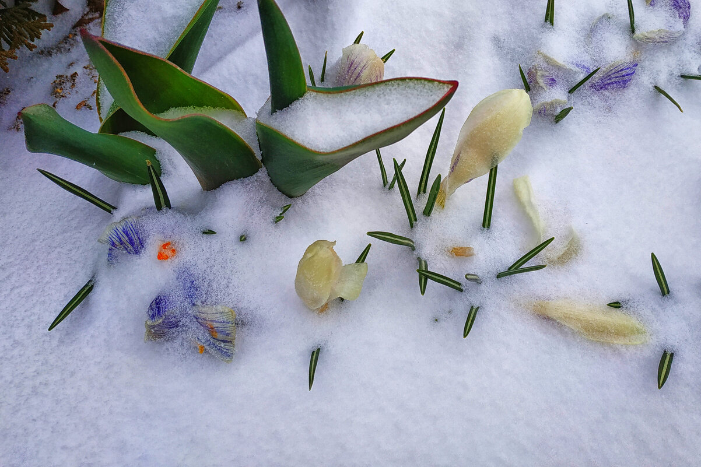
Check the photo: how much farther is point x=527, y=344 than the curled leaf filled with snow near x=343, y=127?
45 mm.

Checking: how far is the purple-striped crocus petal near x=216, y=330 from my camera right now?
276 mm.

From the camera, how far is the yellow petal fragment near x=486, y=138?
273 mm.

From where the camera sits, does point x=520, y=259 lie nearer than point x=245, y=67?
Yes.

Depth estimate for point x=555, y=1, please.
360 mm.

Estimate the true distance between the purple-striped crocus petal near x=216, y=330 and the curled leaf filled with snow near x=343, y=127.
105 mm.

Estimate the true distance between the yellow petal fragment near x=486, y=138 and point x=245, y=67.
147 mm.

